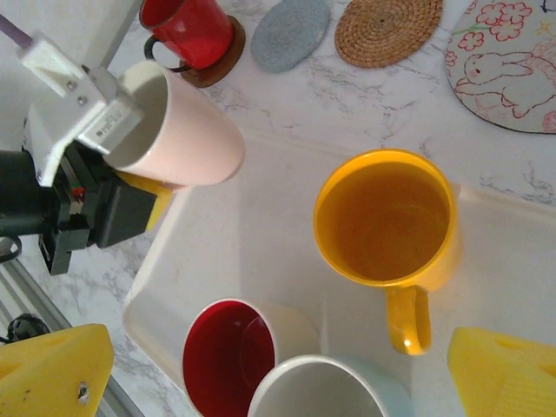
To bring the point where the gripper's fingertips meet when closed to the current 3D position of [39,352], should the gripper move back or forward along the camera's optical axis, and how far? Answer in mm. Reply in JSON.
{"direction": "back", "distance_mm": 20}

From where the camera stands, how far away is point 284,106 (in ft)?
1.269

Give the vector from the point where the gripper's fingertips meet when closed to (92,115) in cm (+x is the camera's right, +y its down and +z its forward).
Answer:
(-10.8, -9.2, 10.4)

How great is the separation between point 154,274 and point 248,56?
30.0 centimetres

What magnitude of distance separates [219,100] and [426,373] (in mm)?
378

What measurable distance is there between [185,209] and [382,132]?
0.240 meters

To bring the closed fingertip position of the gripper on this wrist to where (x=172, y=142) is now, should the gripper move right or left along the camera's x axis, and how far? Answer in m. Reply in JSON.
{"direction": "left", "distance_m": 0.074}

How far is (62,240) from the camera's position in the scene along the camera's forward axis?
0.704 feet

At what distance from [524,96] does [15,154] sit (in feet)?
1.211

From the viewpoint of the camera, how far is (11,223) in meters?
0.209

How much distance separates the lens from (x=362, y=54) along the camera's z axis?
0.350 metres

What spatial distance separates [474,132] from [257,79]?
255 millimetres

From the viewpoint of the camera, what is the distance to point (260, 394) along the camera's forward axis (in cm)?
19.2

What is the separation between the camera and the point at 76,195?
0.712 feet

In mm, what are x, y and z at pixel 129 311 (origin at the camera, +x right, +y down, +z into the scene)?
(-175, 118, 401)

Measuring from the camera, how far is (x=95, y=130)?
8.09 inches

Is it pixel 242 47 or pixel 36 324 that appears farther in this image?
pixel 36 324

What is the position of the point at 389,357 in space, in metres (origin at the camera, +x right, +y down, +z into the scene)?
(0.085, 0.111, 0.258)

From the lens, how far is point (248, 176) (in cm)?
37.8

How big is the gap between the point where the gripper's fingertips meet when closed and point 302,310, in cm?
21.8

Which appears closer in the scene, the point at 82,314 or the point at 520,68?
the point at 520,68

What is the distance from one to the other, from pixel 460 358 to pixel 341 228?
160 millimetres

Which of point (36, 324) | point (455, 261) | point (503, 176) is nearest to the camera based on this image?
point (455, 261)

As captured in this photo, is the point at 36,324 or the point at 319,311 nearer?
the point at 319,311

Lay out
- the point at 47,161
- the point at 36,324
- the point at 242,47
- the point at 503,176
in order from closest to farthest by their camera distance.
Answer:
the point at 47,161, the point at 503,176, the point at 242,47, the point at 36,324

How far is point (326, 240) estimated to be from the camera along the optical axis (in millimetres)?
217

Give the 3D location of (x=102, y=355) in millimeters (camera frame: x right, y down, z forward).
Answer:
(-46, 38, 90)
